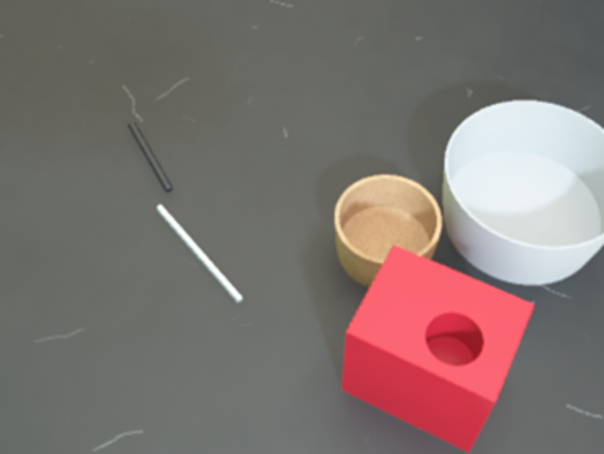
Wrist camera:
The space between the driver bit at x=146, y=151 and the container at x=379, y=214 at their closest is 10.7 centimeters.
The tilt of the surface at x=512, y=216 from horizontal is 0 degrees.
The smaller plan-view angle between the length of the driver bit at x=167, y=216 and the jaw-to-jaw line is 50 degrees.
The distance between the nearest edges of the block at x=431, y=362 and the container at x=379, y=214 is 1.0 centimeters.
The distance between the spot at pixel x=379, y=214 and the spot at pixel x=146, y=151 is 15.4 centimeters.
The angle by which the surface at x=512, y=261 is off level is 84 degrees.
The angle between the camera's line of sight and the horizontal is 57 degrees.
